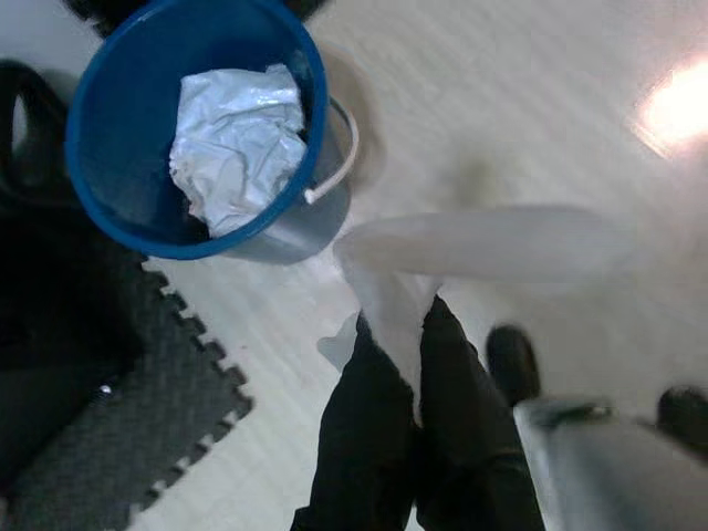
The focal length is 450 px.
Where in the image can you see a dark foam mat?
(122, 410)

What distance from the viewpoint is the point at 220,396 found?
0.719 m

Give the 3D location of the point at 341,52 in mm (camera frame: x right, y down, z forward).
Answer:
(-29, -376, 792)

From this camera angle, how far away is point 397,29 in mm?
779

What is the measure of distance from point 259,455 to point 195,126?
0.496 metres

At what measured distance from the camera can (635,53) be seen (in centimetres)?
68.9

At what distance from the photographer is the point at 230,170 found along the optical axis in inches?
24.14

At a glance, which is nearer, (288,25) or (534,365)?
(288,25)

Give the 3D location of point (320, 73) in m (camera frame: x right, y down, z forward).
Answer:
(-0.039, -0.200, 0.469)

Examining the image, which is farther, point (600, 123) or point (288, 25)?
point (600, 123)

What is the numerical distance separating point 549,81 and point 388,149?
0.900 feet

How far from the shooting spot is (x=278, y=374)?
2.309ft

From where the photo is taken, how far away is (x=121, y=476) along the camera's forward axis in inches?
28.54

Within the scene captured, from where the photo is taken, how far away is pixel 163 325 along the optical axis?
30.13 inches

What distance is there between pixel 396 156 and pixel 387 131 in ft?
0.161

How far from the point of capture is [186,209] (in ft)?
2.140

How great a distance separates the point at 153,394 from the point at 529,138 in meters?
0.729
